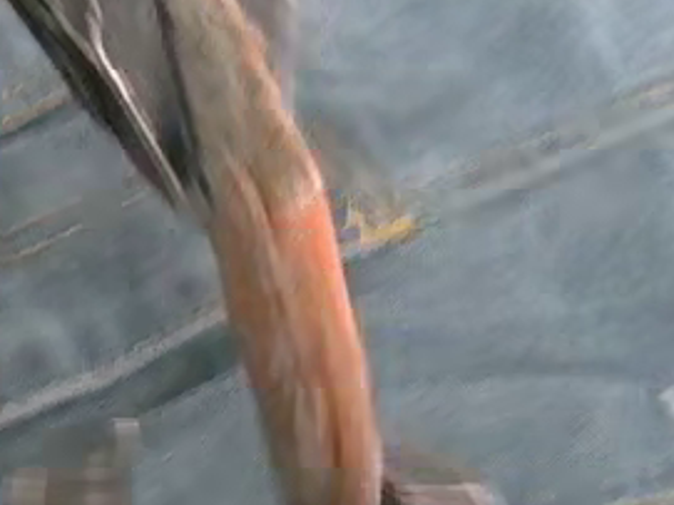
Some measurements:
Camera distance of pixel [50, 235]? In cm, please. 21 centimeters.
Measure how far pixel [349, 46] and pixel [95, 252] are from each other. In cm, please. 11 centimeters.
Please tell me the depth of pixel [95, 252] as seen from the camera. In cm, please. 21 centimeters.
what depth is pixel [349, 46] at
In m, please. 0.28 meters.
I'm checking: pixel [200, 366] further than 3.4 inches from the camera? Yes.
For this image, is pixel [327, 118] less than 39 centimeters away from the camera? Yes.
